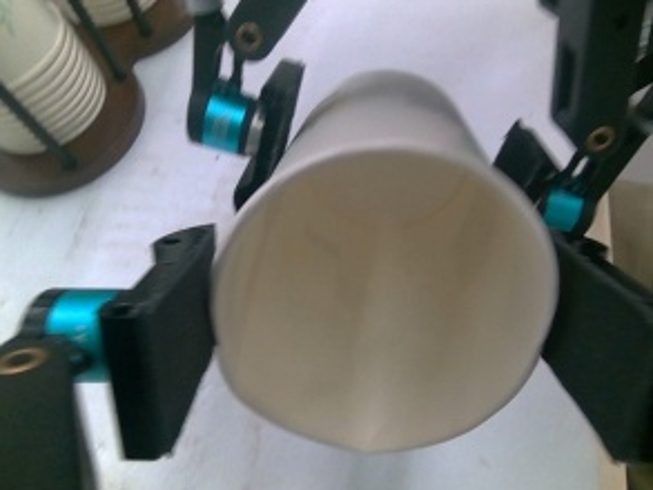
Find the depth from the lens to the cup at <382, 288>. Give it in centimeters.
About 12.0 cm.
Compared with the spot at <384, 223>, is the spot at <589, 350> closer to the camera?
Yes.
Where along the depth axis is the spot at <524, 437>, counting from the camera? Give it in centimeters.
About 19.9 cm.
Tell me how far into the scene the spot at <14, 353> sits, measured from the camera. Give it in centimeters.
About 6.9 cm.
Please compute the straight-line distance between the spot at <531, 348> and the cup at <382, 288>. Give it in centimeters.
About 4.2 cm.
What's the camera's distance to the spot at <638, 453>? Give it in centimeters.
About 7.0 cm.
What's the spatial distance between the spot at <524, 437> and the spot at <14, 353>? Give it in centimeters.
About 19.4 cm.
